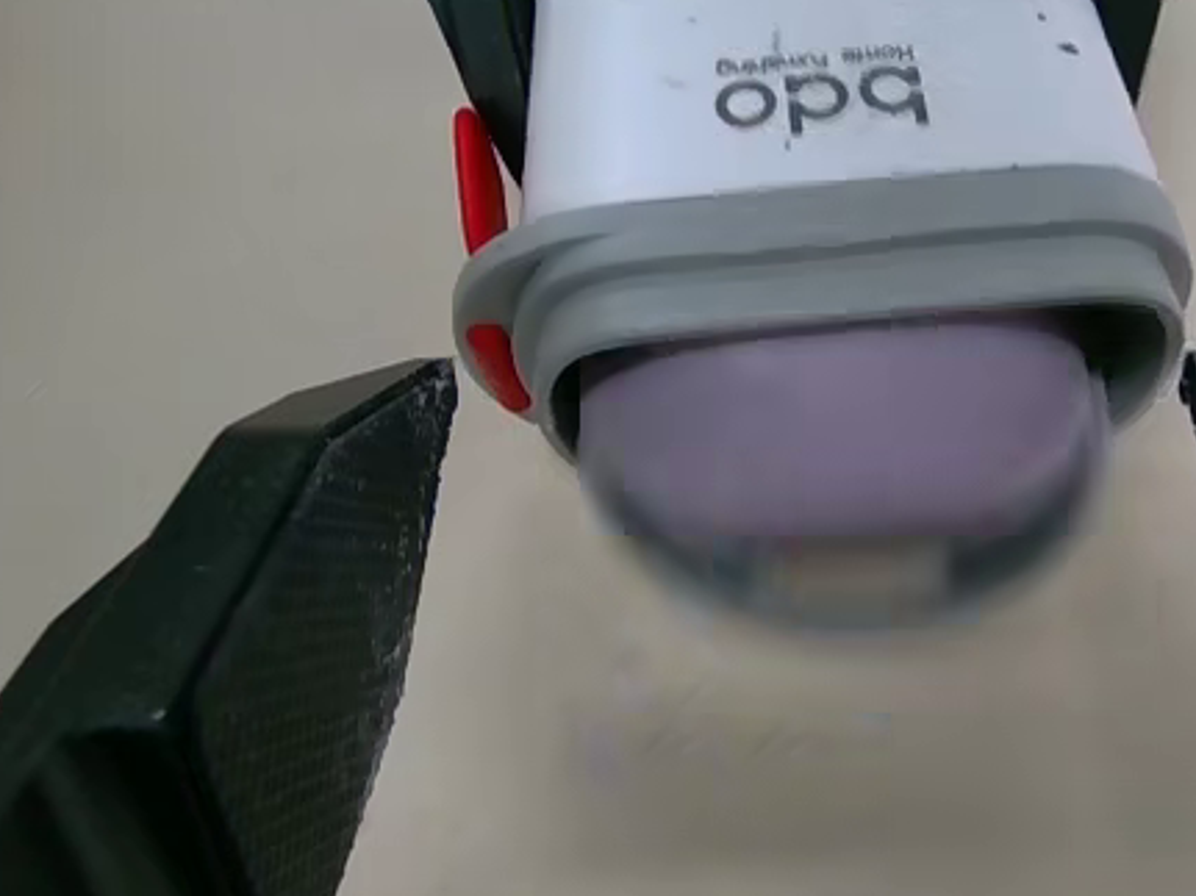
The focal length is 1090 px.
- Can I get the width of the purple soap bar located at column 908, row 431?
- Roughly 19 mm.
